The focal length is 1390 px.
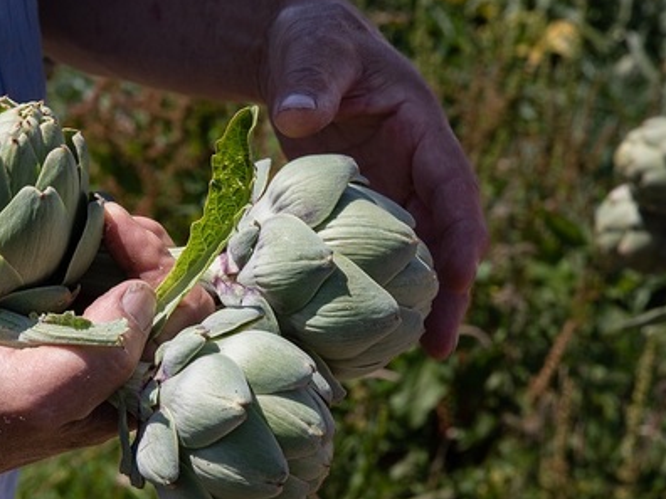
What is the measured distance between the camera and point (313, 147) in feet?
5.32

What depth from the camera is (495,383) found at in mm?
3076

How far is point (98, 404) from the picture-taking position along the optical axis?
1.13 meters

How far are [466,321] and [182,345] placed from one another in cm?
211

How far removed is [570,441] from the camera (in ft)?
9.63

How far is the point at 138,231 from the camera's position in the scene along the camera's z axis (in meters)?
1.25

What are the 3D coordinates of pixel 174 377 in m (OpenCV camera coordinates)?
(-0.13, 0.10, 1.13)

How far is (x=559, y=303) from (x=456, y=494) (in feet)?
1.63

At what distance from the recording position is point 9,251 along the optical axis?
1.13m

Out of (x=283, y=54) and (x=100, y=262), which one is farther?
(x=283, y=54)

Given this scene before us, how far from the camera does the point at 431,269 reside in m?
1.29

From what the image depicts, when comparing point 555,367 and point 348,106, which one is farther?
point 555,367

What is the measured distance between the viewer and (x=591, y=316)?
316cm

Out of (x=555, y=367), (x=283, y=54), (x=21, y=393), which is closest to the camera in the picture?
(x=21, y=393)

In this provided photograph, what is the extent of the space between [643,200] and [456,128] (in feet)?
3.21

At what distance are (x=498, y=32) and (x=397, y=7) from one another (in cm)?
46

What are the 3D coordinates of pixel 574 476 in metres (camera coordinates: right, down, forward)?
(0.51, 0.48, 2.97)

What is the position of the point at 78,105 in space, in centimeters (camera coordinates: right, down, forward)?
(-64, -36, 344)

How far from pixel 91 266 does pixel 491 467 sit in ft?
6.27

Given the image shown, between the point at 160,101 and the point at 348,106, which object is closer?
the point at 348,106

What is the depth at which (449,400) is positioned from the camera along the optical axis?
10.2ft

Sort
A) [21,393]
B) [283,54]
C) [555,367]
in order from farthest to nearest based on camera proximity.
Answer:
[555,367] → [283,54] → [21,393]

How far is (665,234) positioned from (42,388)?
1.78m
